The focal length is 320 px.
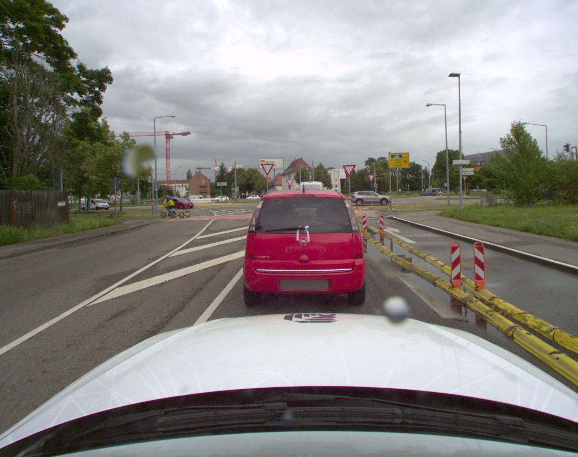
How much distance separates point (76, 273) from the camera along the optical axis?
7349 mm

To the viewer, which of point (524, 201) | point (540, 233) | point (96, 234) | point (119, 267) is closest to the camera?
point (119, 267)

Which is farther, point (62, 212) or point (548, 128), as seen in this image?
point (548, 128)

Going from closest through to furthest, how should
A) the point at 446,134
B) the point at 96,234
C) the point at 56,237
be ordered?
1. the point at 56,237
2. the point at 96,234
3. the point at 446,134

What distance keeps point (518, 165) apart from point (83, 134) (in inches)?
1180

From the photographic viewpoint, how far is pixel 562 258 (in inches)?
256

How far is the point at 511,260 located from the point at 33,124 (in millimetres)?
19516

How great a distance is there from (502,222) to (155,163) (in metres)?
30.0

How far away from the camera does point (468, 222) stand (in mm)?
13843

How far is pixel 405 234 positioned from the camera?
463 inches

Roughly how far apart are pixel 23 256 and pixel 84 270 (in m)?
4.58

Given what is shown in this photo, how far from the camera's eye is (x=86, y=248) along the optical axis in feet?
37.8

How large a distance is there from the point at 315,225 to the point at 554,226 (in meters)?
9.68

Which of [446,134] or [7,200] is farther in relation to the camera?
[446,134]

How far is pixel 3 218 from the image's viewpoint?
1314cm

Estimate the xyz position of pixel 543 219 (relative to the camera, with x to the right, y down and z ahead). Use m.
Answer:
(9.61, -0.33, 11.55)

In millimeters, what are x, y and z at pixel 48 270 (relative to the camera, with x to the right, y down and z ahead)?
(-5556, 909, 7886)

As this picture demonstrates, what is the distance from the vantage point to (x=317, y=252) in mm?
4063

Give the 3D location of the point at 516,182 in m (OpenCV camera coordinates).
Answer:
(15.15, -3.03, 20.19)

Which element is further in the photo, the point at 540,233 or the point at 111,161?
the point at 111,161

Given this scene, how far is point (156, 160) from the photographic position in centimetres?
3180

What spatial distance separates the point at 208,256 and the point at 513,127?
23736 mm

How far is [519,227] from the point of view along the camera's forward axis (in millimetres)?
10727
